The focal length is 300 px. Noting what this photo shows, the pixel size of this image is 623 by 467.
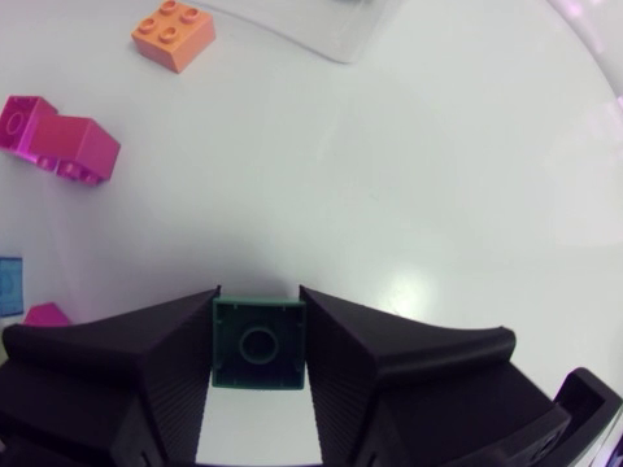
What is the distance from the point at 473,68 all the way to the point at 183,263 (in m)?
0.22

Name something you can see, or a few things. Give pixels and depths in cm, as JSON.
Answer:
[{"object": "dark green brick", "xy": [257, 340], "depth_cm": 9.3}]

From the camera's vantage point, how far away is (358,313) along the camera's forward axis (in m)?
0.07

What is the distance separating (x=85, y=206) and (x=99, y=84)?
70 millimetres

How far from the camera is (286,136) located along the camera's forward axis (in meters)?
0.13

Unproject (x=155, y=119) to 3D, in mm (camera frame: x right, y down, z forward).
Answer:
(-74, -55, 120)

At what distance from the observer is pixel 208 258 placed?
119mm

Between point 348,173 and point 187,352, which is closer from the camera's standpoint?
point 187,352

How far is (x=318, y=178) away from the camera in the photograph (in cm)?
13.2

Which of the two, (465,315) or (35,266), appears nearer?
(35,266)

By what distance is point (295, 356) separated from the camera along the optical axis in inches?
3.73

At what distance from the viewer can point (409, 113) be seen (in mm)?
146

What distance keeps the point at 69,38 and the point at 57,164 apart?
11.4 cm

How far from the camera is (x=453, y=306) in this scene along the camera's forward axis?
14.1 centimetres

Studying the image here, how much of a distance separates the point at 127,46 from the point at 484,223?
0.752 feet

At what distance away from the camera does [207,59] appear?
12.8cm

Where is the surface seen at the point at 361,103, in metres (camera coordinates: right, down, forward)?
(0.028, -0.066, 0.141)

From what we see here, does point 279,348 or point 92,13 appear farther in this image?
point 92,13
